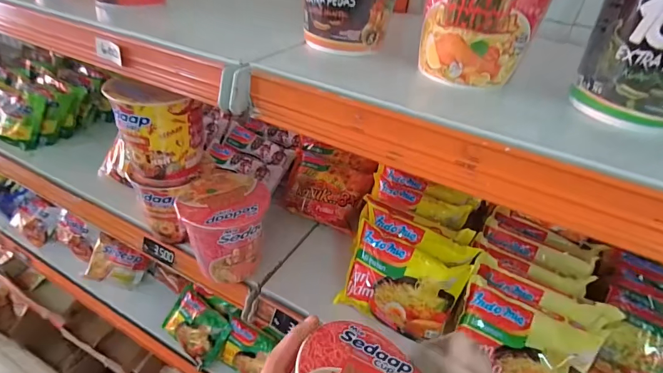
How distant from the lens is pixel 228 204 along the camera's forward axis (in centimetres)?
43.2

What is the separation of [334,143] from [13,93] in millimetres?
780

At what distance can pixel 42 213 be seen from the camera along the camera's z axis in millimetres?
983

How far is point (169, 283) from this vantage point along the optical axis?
0.872 meters

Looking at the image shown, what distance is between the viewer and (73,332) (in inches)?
44.85

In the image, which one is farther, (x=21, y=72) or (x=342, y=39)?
(x=21, y=72)

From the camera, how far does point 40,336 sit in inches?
60.59

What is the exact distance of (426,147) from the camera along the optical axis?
24.2 centimetres

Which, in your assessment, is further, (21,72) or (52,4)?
(21,72)

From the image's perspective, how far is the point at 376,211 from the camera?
0.462 meters

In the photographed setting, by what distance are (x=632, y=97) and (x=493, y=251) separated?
0.804ft

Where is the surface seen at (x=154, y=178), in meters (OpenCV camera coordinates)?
(-0.221, -0.011, 0.451)

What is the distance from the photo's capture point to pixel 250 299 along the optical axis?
46.6cm

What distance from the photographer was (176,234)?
50.0 cm

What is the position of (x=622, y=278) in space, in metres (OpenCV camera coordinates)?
(0.358, 0.113, 0.444)

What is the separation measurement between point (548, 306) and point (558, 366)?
0.194 ft

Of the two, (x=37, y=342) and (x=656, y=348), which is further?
(x=37, y=342)

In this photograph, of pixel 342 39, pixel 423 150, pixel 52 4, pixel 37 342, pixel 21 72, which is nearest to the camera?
pixel 423 150

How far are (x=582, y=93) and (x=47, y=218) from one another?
1.215 metres

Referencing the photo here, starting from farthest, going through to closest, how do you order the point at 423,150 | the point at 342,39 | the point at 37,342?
the point at 37,342, the point at 342,39, the point at 423,150

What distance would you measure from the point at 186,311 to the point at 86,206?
0.305 m

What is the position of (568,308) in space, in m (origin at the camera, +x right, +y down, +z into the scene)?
(0.257, 0.133, 0.391)

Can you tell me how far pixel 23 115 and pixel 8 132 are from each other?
4.4cm
